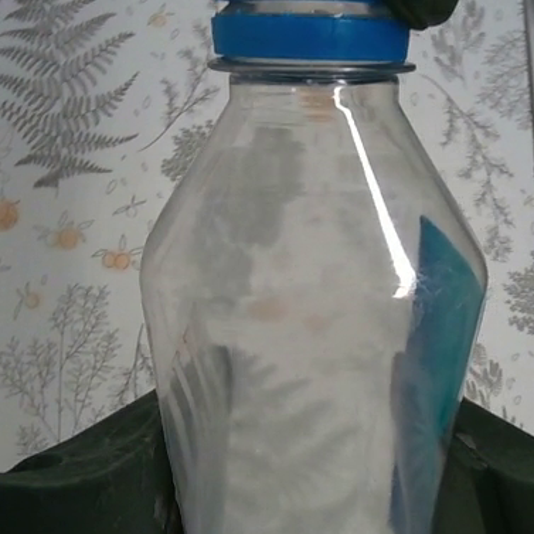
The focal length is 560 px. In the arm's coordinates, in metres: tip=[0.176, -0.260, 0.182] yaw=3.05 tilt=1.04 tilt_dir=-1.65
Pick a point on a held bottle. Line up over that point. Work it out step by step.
Held bottle: at (312, 317)
Spot straight below the gripper: (310, 360)
Gap right in the image ≈ 0.002 m
Gap up in the image ≈ 0.001 m
Image right, in the arm's axes = (cos(yaw), sin(yaw)) = (cos(3.05), sin(3.05)) = (-0.996, 0.091)
Image up, in the arm's axes = (-sin(yaw), cos(yaw)) = (-0.091, -0.996)
Move = gap right * image right + gap up * image up = 0.002 * (-0.996, 0.091) + 0.001 * (-0.091, -0.996) = (-0.002, -0.001) m
New position = tip + move = (0.176, -0.260) + (-0.002, -0.001) = (0.174, -0.261) m
Length of the move = sqrt((-0.002)^2 + (-0.001)^2) = 0.002 m
Lined up already (within 0.02 m)? 0.002 < 0.02, so yes
